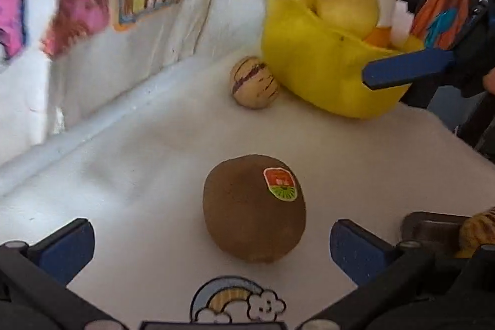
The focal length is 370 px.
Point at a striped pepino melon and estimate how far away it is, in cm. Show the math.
Location: (253, 83)
Edges: (236, 63), (267, 107)
Apparent size = √((267 − 236)² + (107 − 63)²) = 54 px
Physical size ≈ 4.8 cm
Distance from the camera = focal length × physical size ÷ apparent size = 370 × 4.8 ÷ 54 = 32.9 cm
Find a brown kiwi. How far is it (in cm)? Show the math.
Location: (254, 208)
Edges: (242, 156), (266, 263)
Apparent size = √((266 − 242)² + (263 − 156)²) = 110 px
Physical size ≈ 6.0 cm
Distance from the camera = focal length × physical size ÷ apparent size = 370 × 6.0 ÷ 110 = 20.2 cm
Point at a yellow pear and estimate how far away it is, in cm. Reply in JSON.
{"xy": [349, 6], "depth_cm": 27.6}
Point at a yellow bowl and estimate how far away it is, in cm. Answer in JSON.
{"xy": [328, 65], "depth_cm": 32.4}
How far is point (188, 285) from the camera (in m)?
0.180
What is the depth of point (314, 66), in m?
0.334
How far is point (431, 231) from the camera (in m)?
0.254
